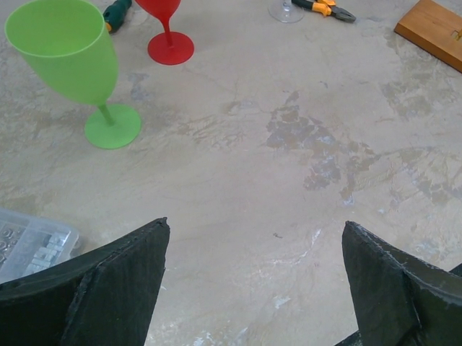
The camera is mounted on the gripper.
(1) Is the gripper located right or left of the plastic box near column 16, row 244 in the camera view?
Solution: right
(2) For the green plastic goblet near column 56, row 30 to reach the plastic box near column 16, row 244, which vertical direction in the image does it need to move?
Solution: down
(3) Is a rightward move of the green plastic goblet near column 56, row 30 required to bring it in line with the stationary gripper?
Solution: Yes
